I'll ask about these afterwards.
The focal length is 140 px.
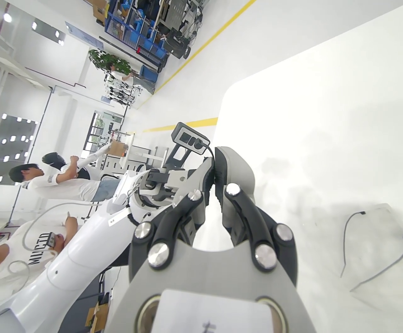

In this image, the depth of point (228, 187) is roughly 0.09 metres.
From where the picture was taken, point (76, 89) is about 5.05 metres away.
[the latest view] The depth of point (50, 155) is 2.06 metres.
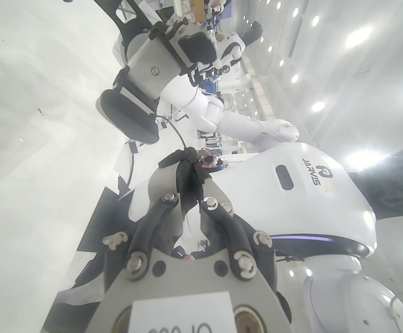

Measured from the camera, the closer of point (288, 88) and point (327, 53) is point (327, 53).
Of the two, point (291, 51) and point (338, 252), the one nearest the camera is point (338, 252).
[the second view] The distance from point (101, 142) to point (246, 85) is 6.47 metres.
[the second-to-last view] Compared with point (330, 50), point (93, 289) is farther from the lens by 3.16 metres.
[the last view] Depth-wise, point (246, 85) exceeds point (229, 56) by 3.70 metres.
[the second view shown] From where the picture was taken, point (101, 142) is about 0.39 metres away.
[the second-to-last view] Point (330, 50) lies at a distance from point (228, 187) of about 0.37 metres.
